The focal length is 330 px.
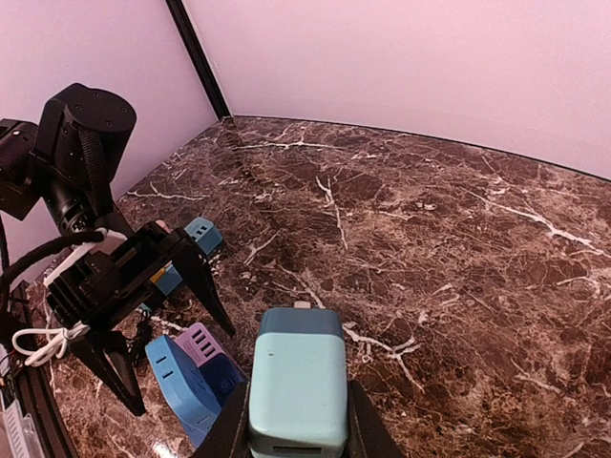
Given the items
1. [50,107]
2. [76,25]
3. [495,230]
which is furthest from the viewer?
[76,25]

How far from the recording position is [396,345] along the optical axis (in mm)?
293

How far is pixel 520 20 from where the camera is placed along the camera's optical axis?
0.315 m

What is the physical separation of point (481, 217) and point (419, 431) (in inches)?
10.58

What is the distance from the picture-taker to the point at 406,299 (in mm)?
325

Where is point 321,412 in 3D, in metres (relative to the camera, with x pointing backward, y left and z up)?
(-0.071, -0.006, -0.044)

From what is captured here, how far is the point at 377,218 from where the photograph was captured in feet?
1.384

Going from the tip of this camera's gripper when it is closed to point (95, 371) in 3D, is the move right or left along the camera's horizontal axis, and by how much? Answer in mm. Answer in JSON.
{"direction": "left", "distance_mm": 148}

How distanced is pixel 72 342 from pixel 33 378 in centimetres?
36.1

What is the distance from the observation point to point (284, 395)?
7.5cm

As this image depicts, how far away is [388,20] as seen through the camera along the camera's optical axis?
45.2 cm

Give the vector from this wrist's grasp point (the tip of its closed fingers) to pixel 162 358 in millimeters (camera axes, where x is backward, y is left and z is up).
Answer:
(-86, 82, -27)

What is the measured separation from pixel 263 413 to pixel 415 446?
0.228 m

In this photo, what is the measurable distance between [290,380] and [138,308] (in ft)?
1.380

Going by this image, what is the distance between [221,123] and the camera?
0.845m

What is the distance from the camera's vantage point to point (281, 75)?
690mm

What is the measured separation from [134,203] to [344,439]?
71.3cm

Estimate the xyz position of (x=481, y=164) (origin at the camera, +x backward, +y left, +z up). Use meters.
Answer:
(-0.437, -0.281, 0.100)

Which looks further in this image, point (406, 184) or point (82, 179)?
point (406, 184)

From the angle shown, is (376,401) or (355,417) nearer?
(355,417)

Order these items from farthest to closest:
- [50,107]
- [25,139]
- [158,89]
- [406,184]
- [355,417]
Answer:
[158,89]
[406,184]
[25,139]
[50,107]
[355,417]

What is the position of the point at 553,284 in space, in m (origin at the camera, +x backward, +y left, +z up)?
(-0.273, -0.275, -0.059)

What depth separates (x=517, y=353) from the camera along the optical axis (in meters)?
0.242

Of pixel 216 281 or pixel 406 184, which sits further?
pixel 406 184

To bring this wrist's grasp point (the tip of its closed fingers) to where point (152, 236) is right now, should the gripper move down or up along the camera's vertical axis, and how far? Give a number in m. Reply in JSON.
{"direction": "up", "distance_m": 0.048}

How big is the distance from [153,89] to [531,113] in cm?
84.5

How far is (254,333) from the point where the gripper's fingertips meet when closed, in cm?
26.7
